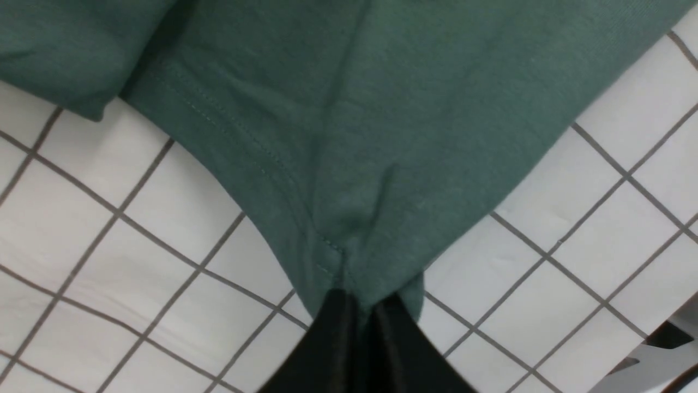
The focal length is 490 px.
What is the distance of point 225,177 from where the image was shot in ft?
0.61

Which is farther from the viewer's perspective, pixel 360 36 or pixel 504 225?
pixel 504 225

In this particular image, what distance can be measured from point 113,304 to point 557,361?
0.692 ft

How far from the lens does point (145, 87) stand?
17.9 cm

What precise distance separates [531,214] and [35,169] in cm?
20.5

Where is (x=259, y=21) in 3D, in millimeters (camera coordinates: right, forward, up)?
(-33, 174, 64)

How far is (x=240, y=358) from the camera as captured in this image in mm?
233

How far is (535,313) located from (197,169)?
0.17m

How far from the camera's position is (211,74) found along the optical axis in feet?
0.59

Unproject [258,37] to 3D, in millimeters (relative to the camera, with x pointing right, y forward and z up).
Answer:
(-33, 175, 59)

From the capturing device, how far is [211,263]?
21.4cm

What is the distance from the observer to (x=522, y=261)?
0.739 feet

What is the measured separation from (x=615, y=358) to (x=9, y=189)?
285mm

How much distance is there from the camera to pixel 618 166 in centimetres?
21.3

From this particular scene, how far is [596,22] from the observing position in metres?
0.17

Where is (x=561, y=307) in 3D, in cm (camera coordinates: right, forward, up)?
(9.9, 23.5, -5.0)

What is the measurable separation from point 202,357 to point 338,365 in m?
0.17

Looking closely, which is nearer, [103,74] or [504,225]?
[103,74]

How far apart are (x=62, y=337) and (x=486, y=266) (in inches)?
7.61

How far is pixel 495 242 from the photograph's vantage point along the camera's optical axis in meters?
0.22
